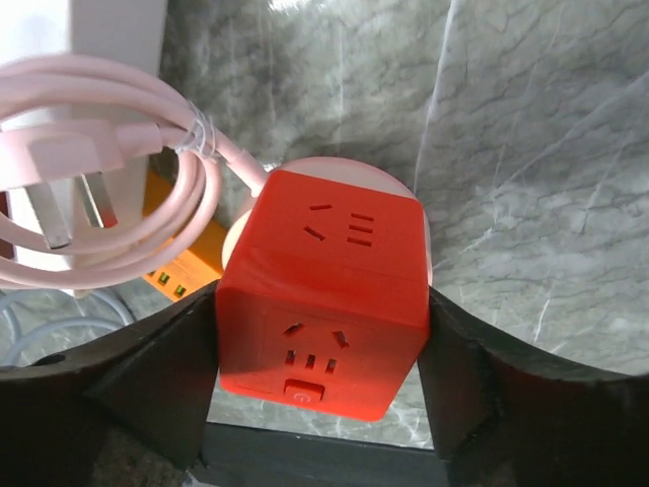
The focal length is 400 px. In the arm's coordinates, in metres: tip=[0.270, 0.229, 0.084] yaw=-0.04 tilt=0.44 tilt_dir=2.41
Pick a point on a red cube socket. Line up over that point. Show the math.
Red cube socket: at (322, 311)
Going straight down, the gripper lands at: (317, 291)
Offset right in the image ≈ 0.015 m
Offset up in the image ≈ 0.024 m (measured in the arm's xy plane; from this camera angle, the point appears below the landing spot)
Image right, in the arm's axes = (cos(yaw), sin(yaw)) = (cos(-0.04), sin(-0.04)) = (0.999, -0.040)
Image up, in the arm's axes = (-sin(yaw), cos(yaw)) = (0.040, 0.999)
Move = offset right × image right + offset up × image up = 0.015 × (0.999, -0.040) + 0.024 × (0.040, 0.999) = (0.016, 0.023) m
Goal = tip + move = (0.270, 0.229) + (0.016, 0.023) = (0.286, 0.252) m
Distance to move = √(0.016² + 0.023²) = 0.028 m
Lined up before the move (within 0.02 m)? 0.028 ≥ 0.02, so no
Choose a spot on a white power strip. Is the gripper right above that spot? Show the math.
White power strip: at (120, 30)
Going straight down, the gripper lands at: (317, 291)
Offset right in the image ≈ -0.079 m
Offset up in the image ≈ 0.083 m
Image right, in the arm's axes = (cos(yaw), sin(yaw)) = (cos(-0.04), sin(-0.04)) = (0.999, -0.040)
Image up, in the arm's axes = (-sin(yaw), cos(yaw)) = (0.040, 0.999)
Move = offset right × image right + offset up × image up = -0.079 × (0.999, -0.040) + 0.083 × (0.040, 0.999) = (-0.076, 0.086) m
Goal = tip + move = (0.270, 0.229) + (-0.076, 0.086) = (0.194, 0.315) m
Distance to move = √((-0.076)² + 0.086²) = 0.115 m
Lined up (within 0.02 m)? 0.115 ≥ 0.02, so no
